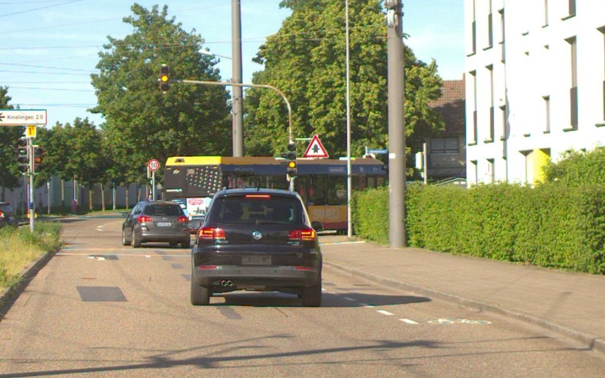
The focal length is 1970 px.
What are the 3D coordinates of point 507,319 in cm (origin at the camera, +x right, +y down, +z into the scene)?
(258, 163, 2496)

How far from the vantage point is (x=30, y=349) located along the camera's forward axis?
62.3ft

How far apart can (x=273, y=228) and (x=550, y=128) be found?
28.9 metres

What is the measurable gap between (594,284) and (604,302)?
4412 millimetres

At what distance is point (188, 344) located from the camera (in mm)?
20002

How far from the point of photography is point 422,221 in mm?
54057

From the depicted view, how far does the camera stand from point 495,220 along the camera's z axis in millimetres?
43759

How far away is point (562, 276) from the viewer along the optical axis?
3321 centimetres

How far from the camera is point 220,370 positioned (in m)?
17.2

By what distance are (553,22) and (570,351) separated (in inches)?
1372

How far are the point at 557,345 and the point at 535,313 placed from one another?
4314mm

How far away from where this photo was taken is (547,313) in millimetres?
24742

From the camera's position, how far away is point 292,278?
26.8 metres

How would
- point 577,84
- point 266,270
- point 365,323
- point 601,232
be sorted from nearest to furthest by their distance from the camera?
point 365,323 → point 266,270 → point 601,232 → point 577,84

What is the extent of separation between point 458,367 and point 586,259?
18.3m

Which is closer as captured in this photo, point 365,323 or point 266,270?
point 365,323

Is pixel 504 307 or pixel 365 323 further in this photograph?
pixel 504 307

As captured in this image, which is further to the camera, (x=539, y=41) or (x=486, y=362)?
(x=539, y=41)

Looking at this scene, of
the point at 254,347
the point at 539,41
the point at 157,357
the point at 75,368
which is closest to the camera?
the point at 75,368

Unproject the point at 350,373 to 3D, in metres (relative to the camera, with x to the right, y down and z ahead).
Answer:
(0.41, 1.59, 17.08)

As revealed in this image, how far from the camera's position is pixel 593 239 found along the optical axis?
115ft

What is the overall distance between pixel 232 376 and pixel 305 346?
11.4ft

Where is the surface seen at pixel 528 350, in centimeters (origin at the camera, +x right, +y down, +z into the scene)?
(227, 162, 1994)
